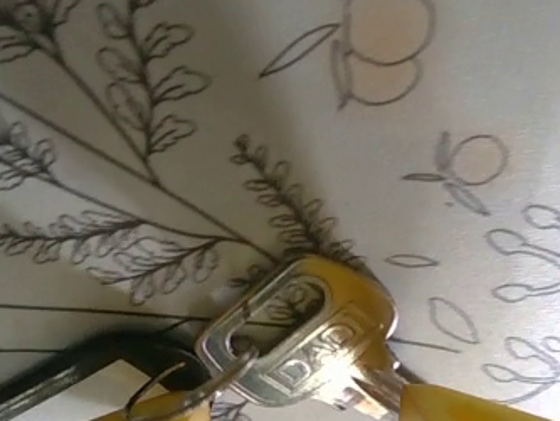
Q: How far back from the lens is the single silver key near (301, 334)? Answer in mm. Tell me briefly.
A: Somewhere near 86 millimetres.
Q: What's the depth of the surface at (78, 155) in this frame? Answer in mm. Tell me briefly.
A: Somewhere near 72 millimetres.
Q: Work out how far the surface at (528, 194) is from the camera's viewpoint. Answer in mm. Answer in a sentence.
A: It's about 78 millimetres away.
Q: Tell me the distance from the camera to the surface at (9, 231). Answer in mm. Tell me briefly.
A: About 77 millimetres from the camera.
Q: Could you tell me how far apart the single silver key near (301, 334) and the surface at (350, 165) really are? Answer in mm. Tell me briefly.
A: Looks like 24 millimetres.
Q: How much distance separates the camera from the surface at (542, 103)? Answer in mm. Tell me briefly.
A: Maybe 71 millimetres.
